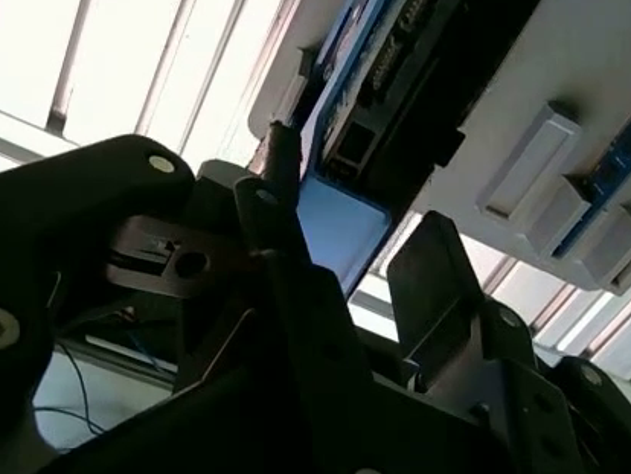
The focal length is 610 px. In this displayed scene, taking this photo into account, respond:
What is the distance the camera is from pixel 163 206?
10.2cm

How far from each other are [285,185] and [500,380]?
5.6cm

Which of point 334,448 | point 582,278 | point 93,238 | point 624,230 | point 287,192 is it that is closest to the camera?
point 334,448

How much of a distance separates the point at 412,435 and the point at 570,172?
238 millimetres

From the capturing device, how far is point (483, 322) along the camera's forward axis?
4.53 inches

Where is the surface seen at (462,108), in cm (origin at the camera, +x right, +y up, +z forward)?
(3.0, 2.6, 12.3)

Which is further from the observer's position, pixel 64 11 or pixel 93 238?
pixel 64 11

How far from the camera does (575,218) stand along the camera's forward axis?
0.27 metres

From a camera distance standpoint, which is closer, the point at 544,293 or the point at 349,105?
the point at 349,105

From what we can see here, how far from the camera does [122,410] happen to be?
1.35 meters

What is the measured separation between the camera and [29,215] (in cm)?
8.2

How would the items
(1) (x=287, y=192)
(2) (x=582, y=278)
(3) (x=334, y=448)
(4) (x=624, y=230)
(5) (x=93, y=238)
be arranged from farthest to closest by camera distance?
(2) (x=582, y=278) → (4) (x=624, y=230) → (1) (x=287, y=192) → (5) (x=93, y=238) → (3) (x=334, y=448)

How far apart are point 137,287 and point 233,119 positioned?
195mm

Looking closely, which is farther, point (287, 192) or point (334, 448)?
point (287, 192)

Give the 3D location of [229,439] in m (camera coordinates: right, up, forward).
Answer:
(-0.010, -0.024, 0.070)

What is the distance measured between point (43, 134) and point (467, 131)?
20.2 centimetres

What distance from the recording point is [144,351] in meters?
1.16

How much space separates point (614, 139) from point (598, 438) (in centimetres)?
20.8

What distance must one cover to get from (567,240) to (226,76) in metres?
0.17

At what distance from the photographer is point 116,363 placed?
1.30 metres

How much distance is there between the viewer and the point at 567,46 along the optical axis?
25.5 centimetres

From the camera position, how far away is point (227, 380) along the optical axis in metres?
0.08

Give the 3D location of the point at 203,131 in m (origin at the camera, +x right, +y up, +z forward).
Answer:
(-0.054, 0.050, 0.290)
